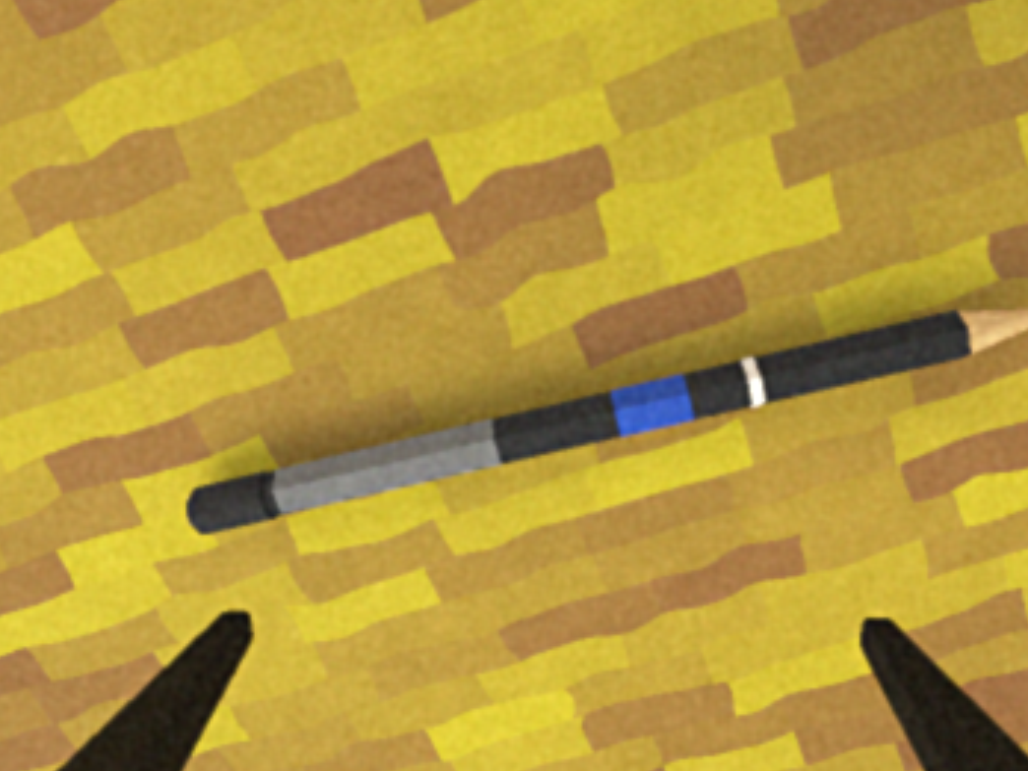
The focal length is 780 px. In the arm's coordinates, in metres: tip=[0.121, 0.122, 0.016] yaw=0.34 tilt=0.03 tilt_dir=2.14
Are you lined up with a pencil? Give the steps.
Pencil: pixel (607, 415)
Spot straight below the gripper: (557, 529)
Gap right in the image ≈ 0.008 m
Gap up in the image ≈ 0.027 m
Image right, in the arm's axes = (cos(yaw), sin(yaw)) = (cos(0.34), sin(0.34)) = (0.943, 0.333)
Image up, in the arm's axes = (-sin(yaw), cos(yaw)) = (-0.333, 0.943)
Move = gap right * image right + gap up * image up = 0.008 * (0.943, 0.333) + 0.027 * (-0.333, 0.943) = (-0.001, 0.028) m
New position = tip + move = (0.121, 0.122) + (-0.001, 0.028) = (0.120, 0.150) m
Length of the move = sqrt((-0.001)^2 + 0.028^2) = 0.028 m
Lined up (within 0.02 m)? 0.028 >= 0.02, so no
